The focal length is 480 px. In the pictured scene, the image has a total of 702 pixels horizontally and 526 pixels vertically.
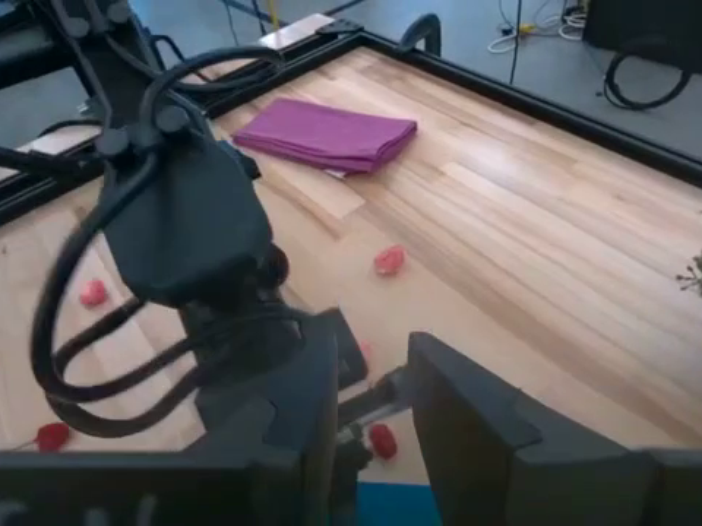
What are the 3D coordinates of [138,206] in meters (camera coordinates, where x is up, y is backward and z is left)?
(0.022, -0.183, 0.084)

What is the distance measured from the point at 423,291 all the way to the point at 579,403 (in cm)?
15.8

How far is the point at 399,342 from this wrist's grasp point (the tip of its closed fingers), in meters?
0.31

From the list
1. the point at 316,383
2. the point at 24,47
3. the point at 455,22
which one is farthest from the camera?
the point at 455,22

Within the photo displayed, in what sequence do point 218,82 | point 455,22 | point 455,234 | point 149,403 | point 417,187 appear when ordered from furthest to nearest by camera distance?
point 455,22
point 218,82
point 417,187
point 455,234
point 149,403

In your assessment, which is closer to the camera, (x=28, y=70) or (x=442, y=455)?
(x=442, y=455)

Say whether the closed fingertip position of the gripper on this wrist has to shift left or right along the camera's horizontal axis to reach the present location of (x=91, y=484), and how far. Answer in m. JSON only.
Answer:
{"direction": "left", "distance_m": 0.026}

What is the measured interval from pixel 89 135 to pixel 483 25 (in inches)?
100.01

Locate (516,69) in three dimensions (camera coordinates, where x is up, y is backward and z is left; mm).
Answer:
(943, -2322, -806)

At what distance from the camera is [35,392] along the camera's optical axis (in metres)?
0.42

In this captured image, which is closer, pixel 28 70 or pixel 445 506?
pixel 445 506

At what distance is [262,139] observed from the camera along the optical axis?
62.7 cm

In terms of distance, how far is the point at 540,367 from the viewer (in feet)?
1.27

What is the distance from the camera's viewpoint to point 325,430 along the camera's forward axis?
78 millimetres

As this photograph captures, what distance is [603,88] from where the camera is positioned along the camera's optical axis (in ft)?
6.96

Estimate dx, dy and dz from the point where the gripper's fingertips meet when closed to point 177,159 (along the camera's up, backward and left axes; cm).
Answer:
(6.1, -8.1, 7.8)

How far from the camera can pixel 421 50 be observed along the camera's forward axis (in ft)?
2.40

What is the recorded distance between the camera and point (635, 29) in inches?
84.58

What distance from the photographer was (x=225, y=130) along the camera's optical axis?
675 millimetres

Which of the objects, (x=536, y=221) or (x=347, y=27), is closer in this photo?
(x=536, y=221)

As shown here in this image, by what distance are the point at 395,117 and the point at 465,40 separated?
2.25m

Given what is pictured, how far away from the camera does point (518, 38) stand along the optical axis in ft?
8.16

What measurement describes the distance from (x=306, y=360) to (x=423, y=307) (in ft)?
1.17

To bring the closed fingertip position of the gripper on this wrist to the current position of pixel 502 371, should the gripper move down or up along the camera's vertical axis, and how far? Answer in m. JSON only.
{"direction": "down", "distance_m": 0.070}

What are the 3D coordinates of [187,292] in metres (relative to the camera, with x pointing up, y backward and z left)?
(-0.012, -0.183, 0.064)

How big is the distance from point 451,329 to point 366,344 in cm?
7.5

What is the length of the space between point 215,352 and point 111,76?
150 millimetres
